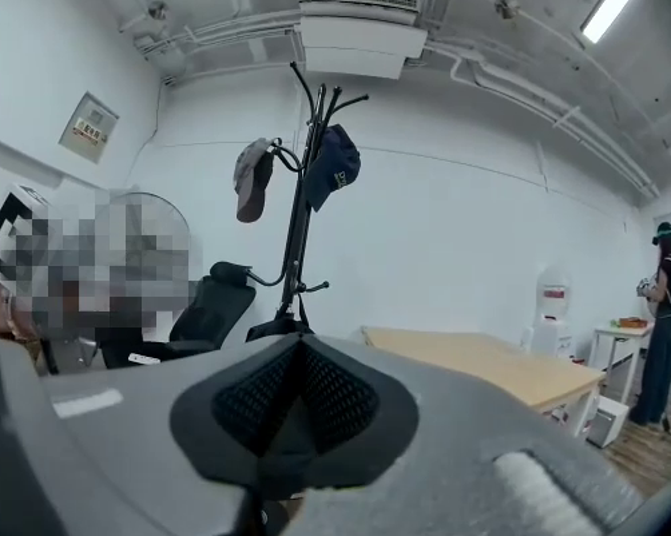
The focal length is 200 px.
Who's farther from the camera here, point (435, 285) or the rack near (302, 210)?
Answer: point (435, 285)
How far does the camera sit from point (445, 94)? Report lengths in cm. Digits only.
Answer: 146.4
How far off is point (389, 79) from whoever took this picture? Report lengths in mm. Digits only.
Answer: 1444
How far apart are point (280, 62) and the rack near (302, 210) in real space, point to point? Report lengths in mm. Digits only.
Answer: 2069
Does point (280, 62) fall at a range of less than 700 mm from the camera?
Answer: No
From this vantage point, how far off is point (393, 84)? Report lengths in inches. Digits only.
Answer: 57.0
